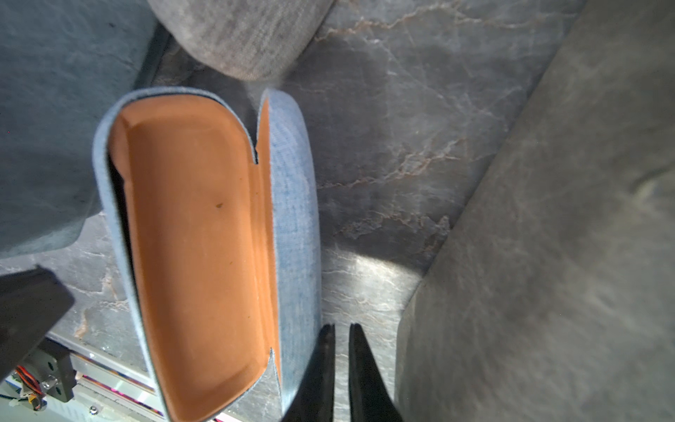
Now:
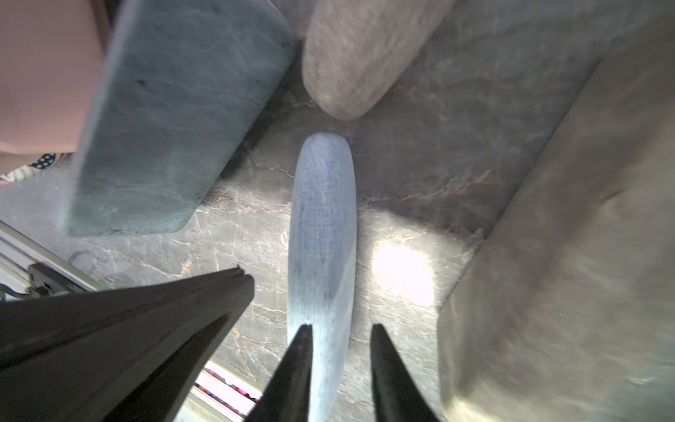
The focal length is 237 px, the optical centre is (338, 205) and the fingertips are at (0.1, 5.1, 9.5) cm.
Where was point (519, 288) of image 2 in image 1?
[492, 317]
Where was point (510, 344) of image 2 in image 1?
[478, 404]
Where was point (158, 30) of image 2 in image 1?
out of view
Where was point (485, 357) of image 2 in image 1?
[446, 414]
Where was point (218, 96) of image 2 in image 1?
[41, 48]
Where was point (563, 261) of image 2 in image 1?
[562, 287]
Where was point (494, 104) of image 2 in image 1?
[458, 49]
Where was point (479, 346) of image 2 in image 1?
[439, 393]
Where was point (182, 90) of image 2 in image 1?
out of view
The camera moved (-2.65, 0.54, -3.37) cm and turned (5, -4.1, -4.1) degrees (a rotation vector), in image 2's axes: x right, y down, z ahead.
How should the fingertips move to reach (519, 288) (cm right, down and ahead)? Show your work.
In image 1: (492, 317)
Lens distortion: small
Without the rotation = (492, 317) rotated by (-5, 4.1, 4.1) degrees = (516, 363)
Disparity in y = 363 - 288 = 75 px
Pixels from centre = 363 - 205 = 158 px
Depth = (focal length * move down - pixels from centre * move ahead) / disparity = (237 * 0.54 - 158 * (-3.37)) / 75 = (127.98 - (-532.46)) / 75 = 660.44 / 75 = 8.8 cm
Right of the camera ~ 6.8 cm
Down from the camera ~ 2.9 cm
Offset = (right, down, depth) - fingertips = (6.8, 2.9, 8.8) - (0.1, 5.1, 9.5) = (6.7, -2.2, -0.7) cm
Would the fingertips close on that exact spot? no
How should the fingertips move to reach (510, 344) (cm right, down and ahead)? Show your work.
In image 1: (478, 404)
Lens distortion: small
Without the rotation = (478, 404) rotated by (-5, 4.1, 4.1) degrees = (498, 465)
Disparity in y = 465 - 344 = 121 px
Pixels from centre = 465 - 205 = 260 px
Depth = (focal length * move down - pixels from centre * move ahead) / disparity = (237 * 0.54 - 260 * (-3.37)) / 121 = (127.98 - (-876.2)) / 121 = 1004.18 / 121 = 8.3 cm
Right of the camera ~ 6.0 cm
Down from the camera ~ 4.5 cm
Offset = (right, down, depth) - fingertips = (6.0, 4.5, 8.3) - (0.1, 5.1, 9.5) = (5.9, -0.6, -1.2) cm
Would the fingertips close on that exact spot? no
